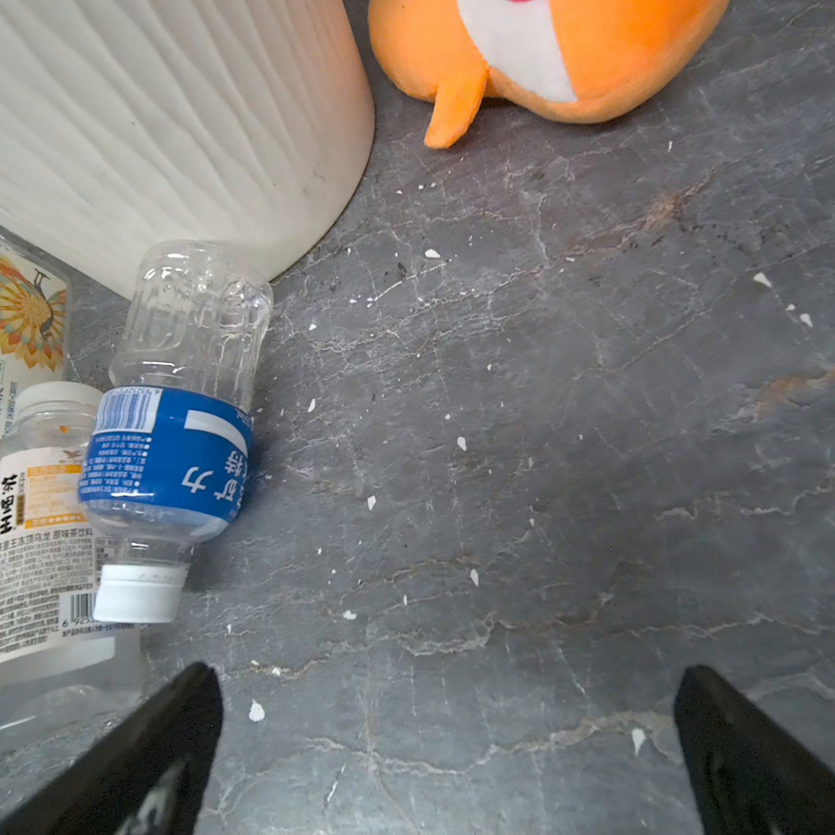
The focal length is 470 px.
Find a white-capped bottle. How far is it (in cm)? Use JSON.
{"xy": [167, 462], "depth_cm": 19.0}
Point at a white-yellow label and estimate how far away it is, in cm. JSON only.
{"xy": [28, 311], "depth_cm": 27.1}
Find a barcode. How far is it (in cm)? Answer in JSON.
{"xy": [129, 404], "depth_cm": 19.4}
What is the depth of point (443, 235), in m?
0.262
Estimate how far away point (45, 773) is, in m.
0.221
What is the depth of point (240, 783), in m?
0.198
